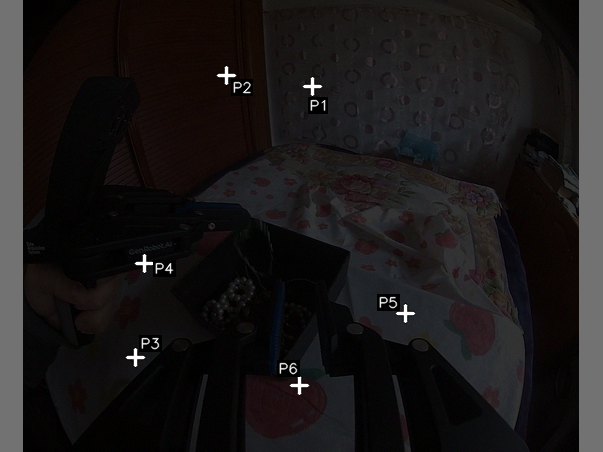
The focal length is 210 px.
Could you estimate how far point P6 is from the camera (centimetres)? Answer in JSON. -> {"answer_cm": 15.6}
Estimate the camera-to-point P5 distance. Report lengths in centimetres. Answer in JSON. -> {"answer_cm": 20.2}
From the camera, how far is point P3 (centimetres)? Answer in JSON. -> {"answer_cm": 16.0}
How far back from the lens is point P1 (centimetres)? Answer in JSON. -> {"answer_cm": 165.7}
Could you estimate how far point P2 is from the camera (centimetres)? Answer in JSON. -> {"answer_cm": 87.6}
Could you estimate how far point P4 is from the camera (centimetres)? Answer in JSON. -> {"answer_cm": 8.6}
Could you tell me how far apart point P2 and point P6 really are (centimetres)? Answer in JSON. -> {"answer_cm": 129.1}
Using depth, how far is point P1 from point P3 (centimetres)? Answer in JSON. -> {"answer_cm": 215.8}
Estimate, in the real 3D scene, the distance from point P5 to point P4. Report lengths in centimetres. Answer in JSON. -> {"answer_cm": 23.6}
